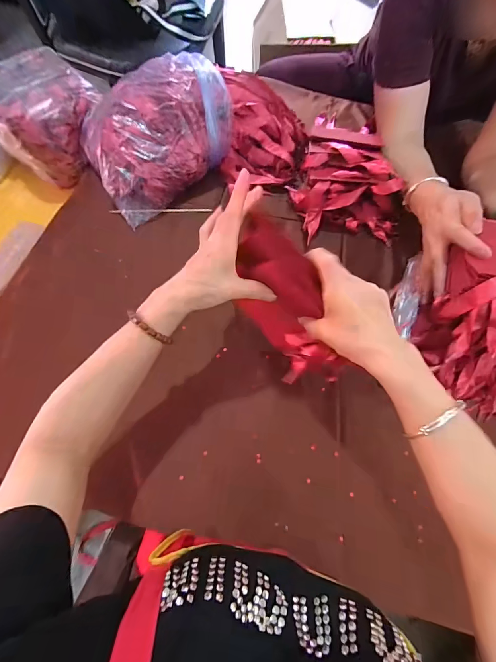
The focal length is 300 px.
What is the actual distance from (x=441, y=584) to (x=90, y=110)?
952mm

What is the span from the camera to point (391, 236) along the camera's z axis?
1.912ft

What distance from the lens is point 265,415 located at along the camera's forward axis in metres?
0.46

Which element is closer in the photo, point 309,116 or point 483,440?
point 483,440

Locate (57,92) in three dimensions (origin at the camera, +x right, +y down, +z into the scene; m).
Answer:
(-0.367, -0.460, 0.579)

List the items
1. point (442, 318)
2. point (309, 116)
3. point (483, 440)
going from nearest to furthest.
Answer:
1. point (483, 440)
2. point (442, 318)
3. point (309, 116)

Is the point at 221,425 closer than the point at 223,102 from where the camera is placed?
Yes

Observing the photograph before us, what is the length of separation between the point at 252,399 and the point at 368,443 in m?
0.18

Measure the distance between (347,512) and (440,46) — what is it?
32.00 inches

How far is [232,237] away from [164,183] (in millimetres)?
343

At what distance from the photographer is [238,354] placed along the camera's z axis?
1.610ft

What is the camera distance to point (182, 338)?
47.8 centimetres

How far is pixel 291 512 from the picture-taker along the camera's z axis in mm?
409

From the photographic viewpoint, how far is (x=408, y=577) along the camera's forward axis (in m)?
0.38

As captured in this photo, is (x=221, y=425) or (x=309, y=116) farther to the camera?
(x=309, y=116)

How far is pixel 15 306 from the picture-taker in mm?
483

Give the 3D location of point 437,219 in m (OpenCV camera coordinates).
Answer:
(0.272, -0.160, 0.430)

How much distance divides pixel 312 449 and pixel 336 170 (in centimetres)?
48.7

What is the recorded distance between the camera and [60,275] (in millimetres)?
522

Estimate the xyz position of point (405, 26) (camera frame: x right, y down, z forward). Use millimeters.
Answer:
(286, -553, 545)

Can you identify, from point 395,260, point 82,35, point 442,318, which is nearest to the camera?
point 442,318

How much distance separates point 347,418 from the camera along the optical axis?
0.45 m

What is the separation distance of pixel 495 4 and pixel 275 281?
24.76 inches
